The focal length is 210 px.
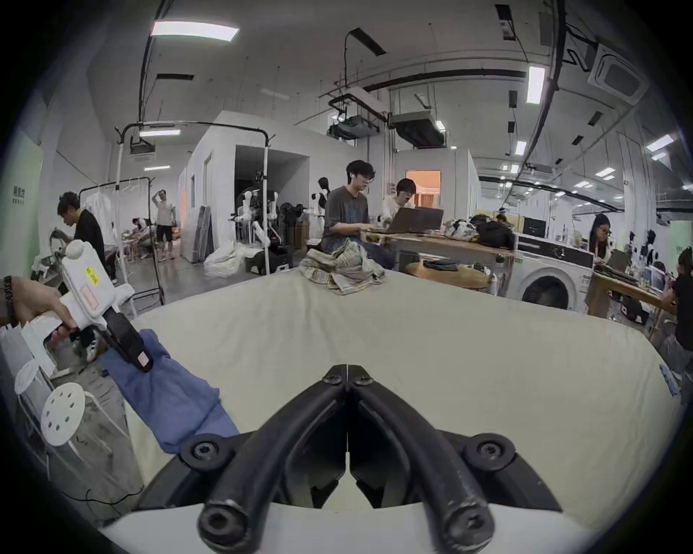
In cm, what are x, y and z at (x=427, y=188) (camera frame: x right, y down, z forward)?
(244.2, -268.6, 550.6)

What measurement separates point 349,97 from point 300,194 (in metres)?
2.627

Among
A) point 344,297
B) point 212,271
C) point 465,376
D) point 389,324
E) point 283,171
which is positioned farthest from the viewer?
point 283,171

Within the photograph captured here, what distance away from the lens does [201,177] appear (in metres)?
3.444

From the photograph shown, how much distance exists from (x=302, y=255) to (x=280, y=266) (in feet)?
4.276

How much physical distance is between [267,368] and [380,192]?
608.0cm

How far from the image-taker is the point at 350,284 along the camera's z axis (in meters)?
0.751

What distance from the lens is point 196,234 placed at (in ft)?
10.701

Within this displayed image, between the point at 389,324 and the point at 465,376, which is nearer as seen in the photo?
the point at 465,376

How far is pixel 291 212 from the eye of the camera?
4309 millimetres

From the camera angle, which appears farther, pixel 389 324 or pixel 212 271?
pixel 212 271

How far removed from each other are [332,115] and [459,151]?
376.6 cm

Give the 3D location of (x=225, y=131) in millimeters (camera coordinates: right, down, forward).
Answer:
(-2301, -2776, 2807)

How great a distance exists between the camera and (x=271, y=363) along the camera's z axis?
367mm

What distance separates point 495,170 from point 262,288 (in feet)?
26.683

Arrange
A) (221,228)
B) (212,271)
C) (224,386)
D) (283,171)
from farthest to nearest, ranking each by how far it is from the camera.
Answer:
(283,171), (221,228), (212,271), (224,386)

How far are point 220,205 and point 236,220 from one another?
0.889 metres

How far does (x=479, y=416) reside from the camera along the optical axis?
23.1cm

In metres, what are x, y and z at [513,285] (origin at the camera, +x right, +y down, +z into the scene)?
(1.012, 0.047, 0.974)

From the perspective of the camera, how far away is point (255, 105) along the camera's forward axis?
386.4cm

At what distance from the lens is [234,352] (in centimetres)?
38.2

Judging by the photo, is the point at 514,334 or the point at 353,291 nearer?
the point at 514,334

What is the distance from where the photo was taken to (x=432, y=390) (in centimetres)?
30.3
